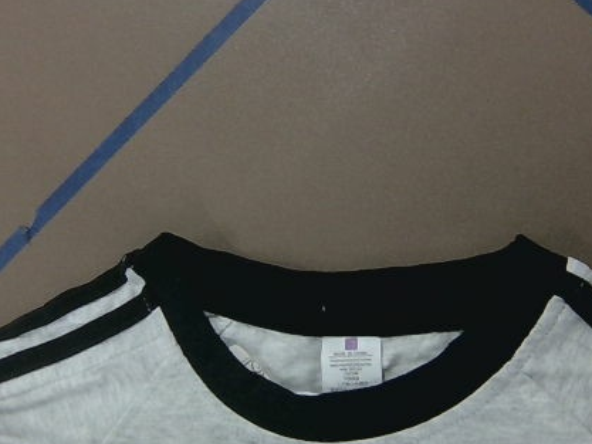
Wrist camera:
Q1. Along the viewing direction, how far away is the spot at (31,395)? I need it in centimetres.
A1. 32.3 cm.

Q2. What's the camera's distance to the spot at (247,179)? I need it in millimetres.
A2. 310 mm.

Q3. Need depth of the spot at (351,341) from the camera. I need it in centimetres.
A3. 28.1 cm.

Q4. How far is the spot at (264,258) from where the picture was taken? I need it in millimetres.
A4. 301 mm.

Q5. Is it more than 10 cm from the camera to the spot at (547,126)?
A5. Yes.

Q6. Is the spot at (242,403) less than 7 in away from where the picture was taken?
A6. No.

